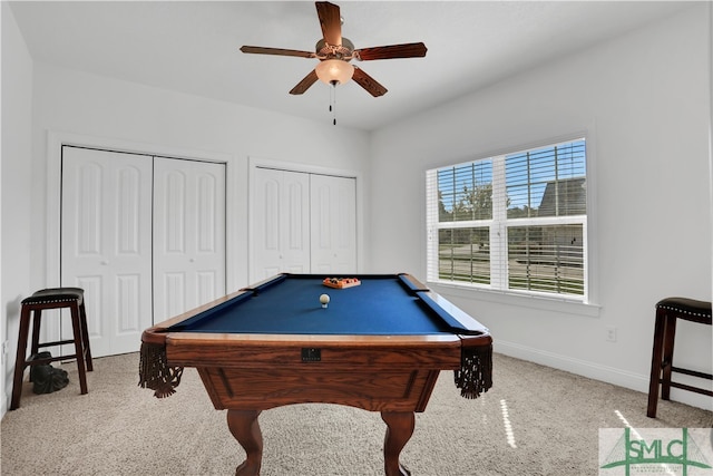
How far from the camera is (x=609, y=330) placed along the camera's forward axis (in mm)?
2664

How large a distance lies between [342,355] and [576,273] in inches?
101

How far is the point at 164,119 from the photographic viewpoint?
3.53m

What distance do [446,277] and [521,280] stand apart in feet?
2.90

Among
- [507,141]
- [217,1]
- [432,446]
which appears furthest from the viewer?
[507,141]

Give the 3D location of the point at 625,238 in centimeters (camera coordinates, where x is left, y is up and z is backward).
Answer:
(-198, 0, -258)

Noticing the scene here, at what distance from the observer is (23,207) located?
2676 millimetres

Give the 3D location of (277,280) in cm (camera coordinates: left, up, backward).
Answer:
(57, -31, -256)

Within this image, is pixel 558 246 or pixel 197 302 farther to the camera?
pixel 197 302

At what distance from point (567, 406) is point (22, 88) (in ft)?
14.8

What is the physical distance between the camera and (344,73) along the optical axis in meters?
2.09

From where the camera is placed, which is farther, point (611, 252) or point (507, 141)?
point (507, 141)

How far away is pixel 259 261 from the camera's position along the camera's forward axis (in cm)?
410

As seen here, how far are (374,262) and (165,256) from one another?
2572mm

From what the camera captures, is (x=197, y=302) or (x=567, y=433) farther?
(x=197, y=302)

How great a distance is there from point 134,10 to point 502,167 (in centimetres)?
320

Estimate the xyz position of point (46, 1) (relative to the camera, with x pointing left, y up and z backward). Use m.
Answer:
(1.96, 1.49, -2.21)

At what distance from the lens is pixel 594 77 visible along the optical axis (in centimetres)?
274

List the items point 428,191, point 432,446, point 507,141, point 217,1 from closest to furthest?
point 432,446 → point 217,1 → point 507,141 → point 428,191

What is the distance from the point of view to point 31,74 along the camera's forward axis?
2.92 metres

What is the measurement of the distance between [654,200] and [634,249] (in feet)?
1.19

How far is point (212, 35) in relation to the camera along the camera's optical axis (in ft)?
8.49

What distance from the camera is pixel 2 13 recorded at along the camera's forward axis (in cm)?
221
